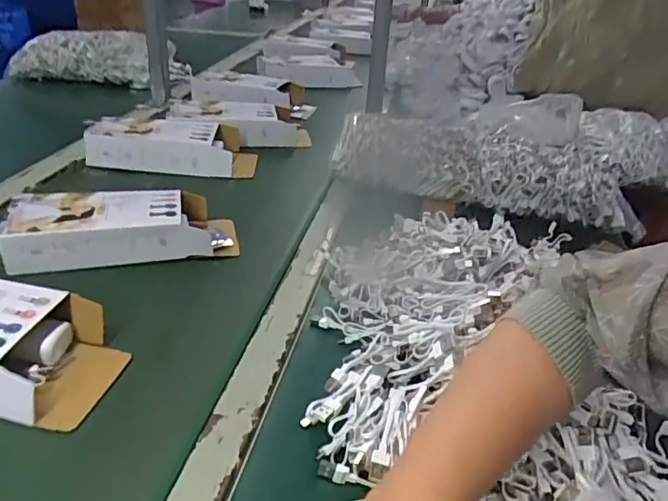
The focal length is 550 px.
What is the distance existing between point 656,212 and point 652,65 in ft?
1.191

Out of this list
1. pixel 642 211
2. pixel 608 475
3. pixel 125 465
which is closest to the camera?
pixel 608 475

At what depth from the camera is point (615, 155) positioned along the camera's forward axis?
927 mm

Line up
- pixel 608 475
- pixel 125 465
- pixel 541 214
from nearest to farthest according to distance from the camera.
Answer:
pixel 608 475, pixel 125 465, pixel 541 214

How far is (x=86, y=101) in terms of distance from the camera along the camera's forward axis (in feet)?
3.976

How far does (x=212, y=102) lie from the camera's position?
1015 millimetres

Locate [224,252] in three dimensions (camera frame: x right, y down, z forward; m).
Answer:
(-0.132, 0.003, 0.669)

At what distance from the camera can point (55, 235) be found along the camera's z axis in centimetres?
59.4

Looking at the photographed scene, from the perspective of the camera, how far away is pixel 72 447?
439 millimetres

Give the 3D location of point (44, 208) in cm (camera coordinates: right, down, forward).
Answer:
(-32.8, -4.8, 63.1)

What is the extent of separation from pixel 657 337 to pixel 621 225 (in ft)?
1.820

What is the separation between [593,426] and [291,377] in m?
0.250

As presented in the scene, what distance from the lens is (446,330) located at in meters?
0.474

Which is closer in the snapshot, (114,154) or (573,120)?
(114,154)

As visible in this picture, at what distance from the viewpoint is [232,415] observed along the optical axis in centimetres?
46.2

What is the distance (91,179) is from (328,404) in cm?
60.5

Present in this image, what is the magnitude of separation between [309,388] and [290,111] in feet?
2.336

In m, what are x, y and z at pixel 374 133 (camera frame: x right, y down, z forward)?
(0.060, -0.169, 0.796)

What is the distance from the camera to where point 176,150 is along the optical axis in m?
0.845

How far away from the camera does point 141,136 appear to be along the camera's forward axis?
851 millimetres

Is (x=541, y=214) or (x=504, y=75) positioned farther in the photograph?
(x=504, y=75)

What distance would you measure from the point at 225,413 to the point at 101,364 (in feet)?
0.445

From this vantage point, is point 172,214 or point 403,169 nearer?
point 172,214
